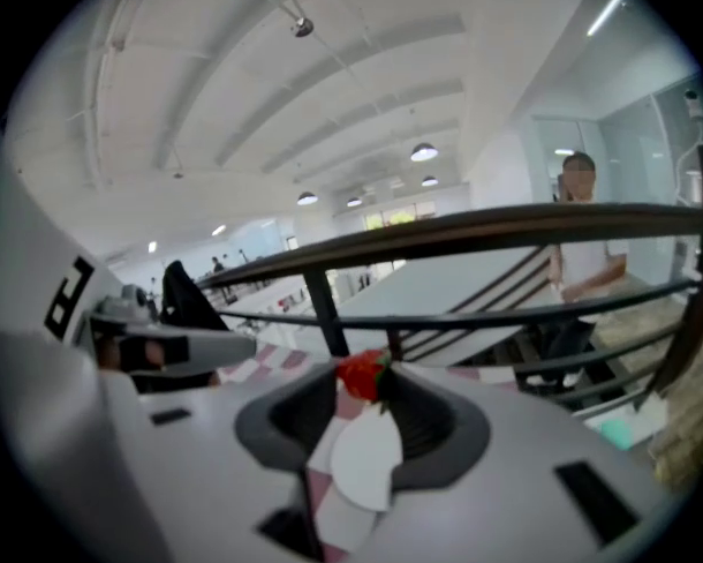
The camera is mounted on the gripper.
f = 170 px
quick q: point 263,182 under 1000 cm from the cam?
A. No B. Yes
B.
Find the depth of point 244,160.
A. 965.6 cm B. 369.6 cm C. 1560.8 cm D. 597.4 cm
B.
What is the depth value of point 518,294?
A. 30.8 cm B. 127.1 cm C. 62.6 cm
B.
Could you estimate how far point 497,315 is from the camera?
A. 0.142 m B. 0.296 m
B.
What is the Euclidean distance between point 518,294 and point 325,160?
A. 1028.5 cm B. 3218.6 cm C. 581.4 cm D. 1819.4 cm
C.
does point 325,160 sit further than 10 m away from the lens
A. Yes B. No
B.
